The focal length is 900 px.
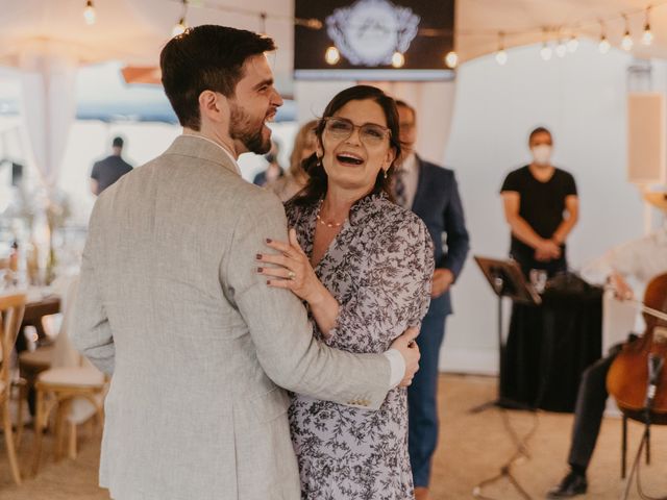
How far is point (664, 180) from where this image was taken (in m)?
7.47

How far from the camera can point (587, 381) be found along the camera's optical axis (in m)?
4.18

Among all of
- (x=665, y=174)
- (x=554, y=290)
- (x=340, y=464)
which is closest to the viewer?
(x=340, y=464)

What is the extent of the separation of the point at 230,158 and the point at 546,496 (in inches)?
123

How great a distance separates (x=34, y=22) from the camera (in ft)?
26.0

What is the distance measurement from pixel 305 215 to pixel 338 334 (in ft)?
1.26

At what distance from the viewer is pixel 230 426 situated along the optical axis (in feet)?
5.31

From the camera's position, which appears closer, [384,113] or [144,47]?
[384,113]

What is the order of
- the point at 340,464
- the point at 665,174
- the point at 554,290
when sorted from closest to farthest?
the point at 340,464, the point at 554,290, the point at 665,174

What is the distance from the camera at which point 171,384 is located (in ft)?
5.33

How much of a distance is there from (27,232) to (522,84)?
17.4ft

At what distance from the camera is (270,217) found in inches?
62.2

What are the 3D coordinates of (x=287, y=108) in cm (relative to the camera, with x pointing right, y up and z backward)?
(-62, 189, -1203)

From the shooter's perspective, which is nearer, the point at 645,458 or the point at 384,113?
the point at 384,113

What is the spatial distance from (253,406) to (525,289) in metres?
3.86

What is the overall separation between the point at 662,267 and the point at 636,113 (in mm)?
2963

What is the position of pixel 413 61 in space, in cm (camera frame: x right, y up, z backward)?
(50, 117, -558)

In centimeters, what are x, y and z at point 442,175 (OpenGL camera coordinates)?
(46, 32, -380)

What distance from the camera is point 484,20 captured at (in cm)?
690

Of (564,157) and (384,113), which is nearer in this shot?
(384,113)

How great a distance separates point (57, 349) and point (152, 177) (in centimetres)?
364

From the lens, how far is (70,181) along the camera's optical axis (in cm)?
1462

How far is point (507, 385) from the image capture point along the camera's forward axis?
6.20 metres
